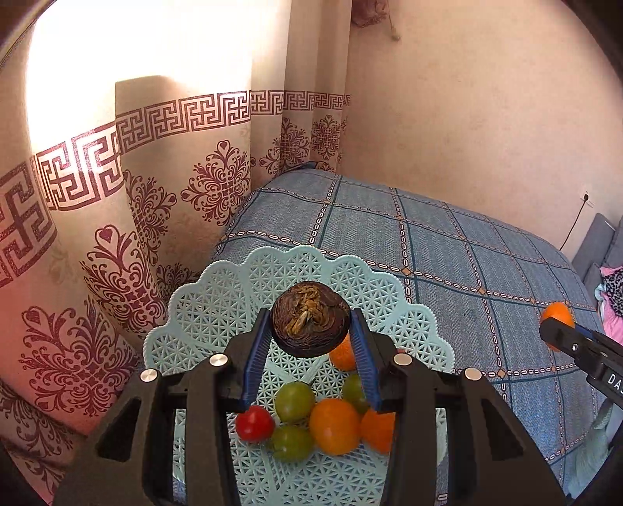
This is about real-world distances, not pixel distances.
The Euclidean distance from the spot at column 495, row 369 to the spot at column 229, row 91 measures 47.3 centimetres.
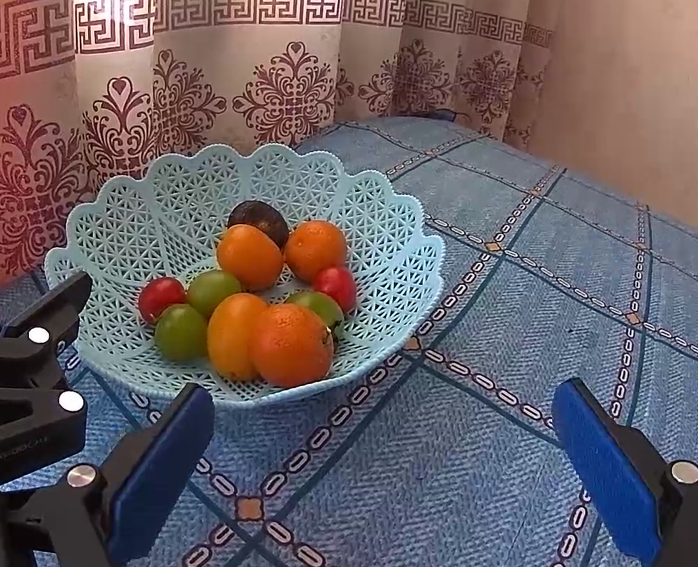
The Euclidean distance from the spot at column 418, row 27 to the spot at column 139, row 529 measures 68.9 centimetres.
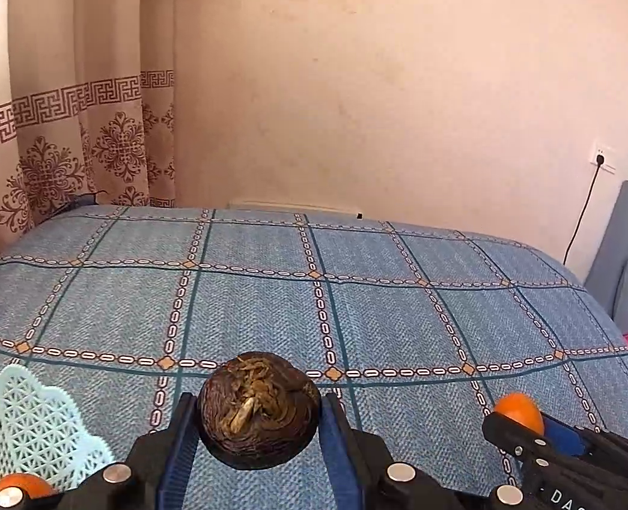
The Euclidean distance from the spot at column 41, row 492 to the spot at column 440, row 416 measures 26.9 centimetres.
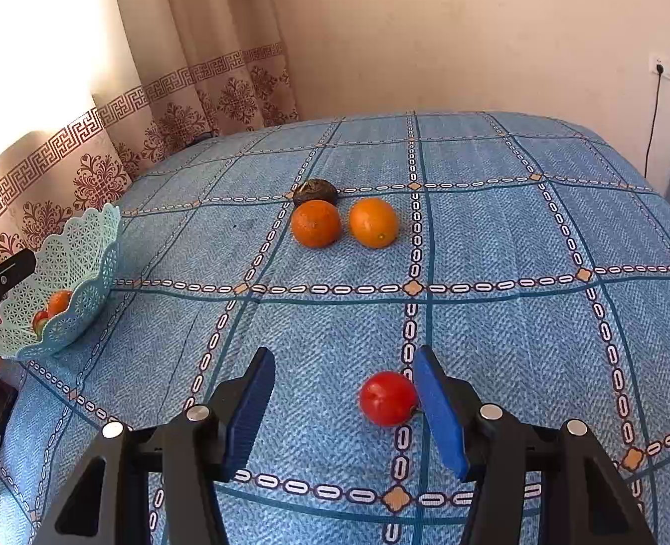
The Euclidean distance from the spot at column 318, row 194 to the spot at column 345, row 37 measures 94.7 centimetres.
